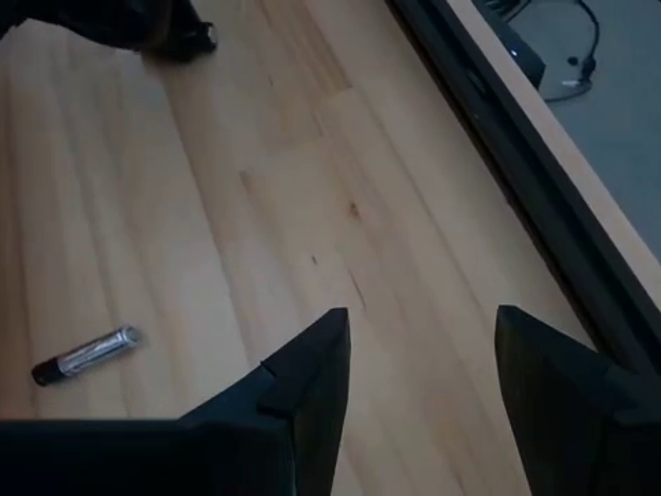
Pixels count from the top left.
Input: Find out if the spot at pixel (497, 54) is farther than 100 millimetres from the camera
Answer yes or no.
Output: Yes
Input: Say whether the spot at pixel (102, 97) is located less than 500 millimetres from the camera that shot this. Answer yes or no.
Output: Yes
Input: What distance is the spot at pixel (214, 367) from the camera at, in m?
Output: Approx. 0.193 metres
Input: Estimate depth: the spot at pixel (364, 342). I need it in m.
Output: Approx. 0.184 metres
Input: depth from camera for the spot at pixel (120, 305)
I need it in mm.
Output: Approx. 213 millimetres
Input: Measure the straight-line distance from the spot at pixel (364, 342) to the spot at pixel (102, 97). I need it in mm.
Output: Approx. 206 millimetres
